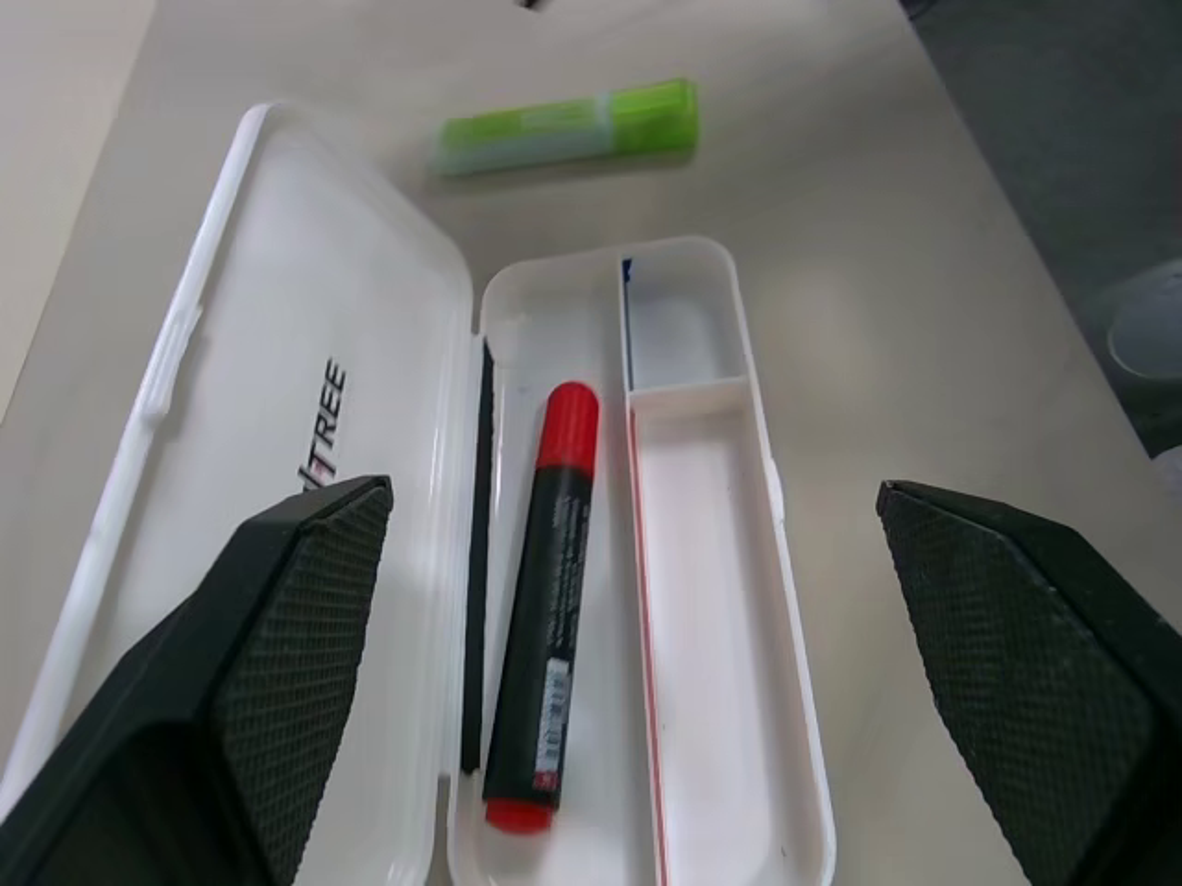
Please work out how wide the red marker is.
1.7 cm

What is the longest measurement of the red marker?
[1] 8.1 cm
[2] 11.7 cm
[2]

how far apart the thin black pen and the red marker
[1] 10.3 cm
[2] 14.7 cm
[3] 5.1 cm
[4] 7.3 cm
[3]

